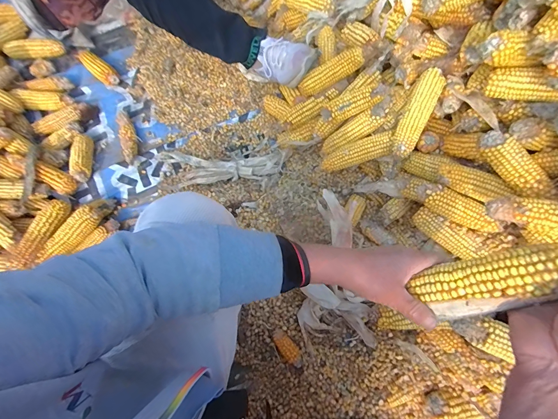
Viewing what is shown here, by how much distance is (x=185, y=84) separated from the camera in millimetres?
902

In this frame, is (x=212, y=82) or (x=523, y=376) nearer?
(x=523, y=376)

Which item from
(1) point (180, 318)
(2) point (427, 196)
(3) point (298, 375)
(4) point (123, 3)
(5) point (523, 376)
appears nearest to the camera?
(5) point (523, 376)

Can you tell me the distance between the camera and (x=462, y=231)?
0.56 m

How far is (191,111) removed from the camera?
880 millimetres

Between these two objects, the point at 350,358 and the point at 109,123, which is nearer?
the point at 350,358

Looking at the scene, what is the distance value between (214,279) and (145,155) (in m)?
0.67

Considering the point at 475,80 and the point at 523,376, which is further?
the point at 475,80

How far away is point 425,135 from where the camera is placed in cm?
61.8

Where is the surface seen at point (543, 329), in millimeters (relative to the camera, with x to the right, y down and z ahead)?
(212, 96, 248)

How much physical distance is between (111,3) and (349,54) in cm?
80.7

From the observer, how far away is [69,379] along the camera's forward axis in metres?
0.21

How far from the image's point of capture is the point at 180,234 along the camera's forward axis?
30.5 centimetres

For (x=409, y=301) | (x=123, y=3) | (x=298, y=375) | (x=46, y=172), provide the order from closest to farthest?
(x=409, y=301) < (x=298, y=375) < (x=46, y=172) < (x=123, y=3)

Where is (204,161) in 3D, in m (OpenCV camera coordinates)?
(-0.192, -0.123, 0.798)

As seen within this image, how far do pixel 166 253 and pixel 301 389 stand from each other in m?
0.49

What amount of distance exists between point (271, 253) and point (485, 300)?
20.9 cm

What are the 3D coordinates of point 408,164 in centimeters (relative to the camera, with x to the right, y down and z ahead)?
(27.1, -9.3, 64.7)

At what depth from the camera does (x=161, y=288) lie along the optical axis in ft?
0.94

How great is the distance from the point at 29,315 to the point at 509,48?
0.62 m

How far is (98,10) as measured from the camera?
981mm

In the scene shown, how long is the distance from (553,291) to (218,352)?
14.34 inches

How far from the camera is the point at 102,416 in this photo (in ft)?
0.76
